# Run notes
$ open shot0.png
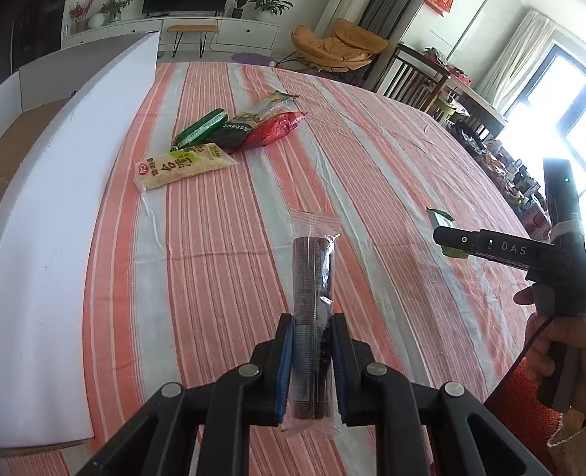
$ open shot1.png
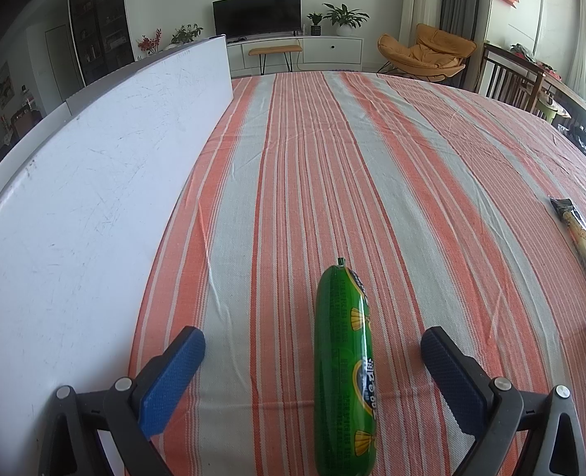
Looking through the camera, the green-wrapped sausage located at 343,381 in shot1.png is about 7.6 cm away.
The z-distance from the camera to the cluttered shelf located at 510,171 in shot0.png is 76.0 cm.
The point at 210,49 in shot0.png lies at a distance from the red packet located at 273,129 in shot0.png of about 256.7 cm.
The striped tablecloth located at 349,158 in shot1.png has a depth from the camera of 19.6 cm.
